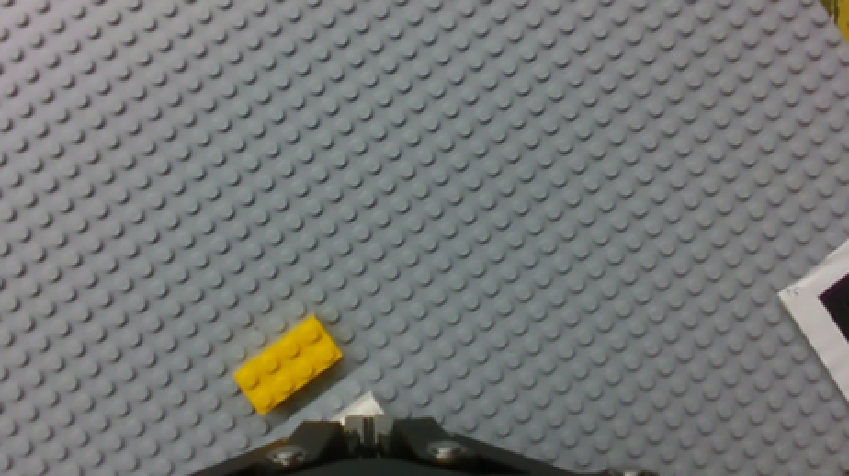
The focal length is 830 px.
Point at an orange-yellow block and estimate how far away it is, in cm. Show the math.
Location: (276, 374)
Opposite edges: (246, 395), (327, 335)
Span in pixels = sqrt((327 - 246)**2 + (395 - 335)**2) = 101 px
Actual span ~ 3.2 cm
Distance = focal length * actual span / span in pixels = 830 * 3.2 / 101 = 26.3 cm
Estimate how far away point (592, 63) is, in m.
0.276
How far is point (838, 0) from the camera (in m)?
0.284
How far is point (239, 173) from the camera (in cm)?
27.2
